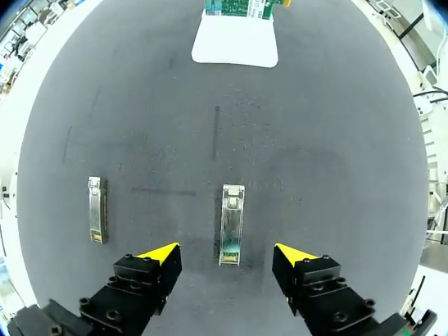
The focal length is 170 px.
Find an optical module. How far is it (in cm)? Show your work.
Pixel: (231, 220)
Edges: (220, 224), (242, 225)
Apparent span = √((242 − 220)² + (225 − 224)²) = 22 px
Actual span ≈ 1.5 cm
Depth = focal length × actual span ÷ apparent span = 170 × 1.5 ÷ 22 = 11.6 cm
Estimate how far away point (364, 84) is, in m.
0.14
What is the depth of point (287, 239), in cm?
12.0
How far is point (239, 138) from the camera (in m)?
0.12
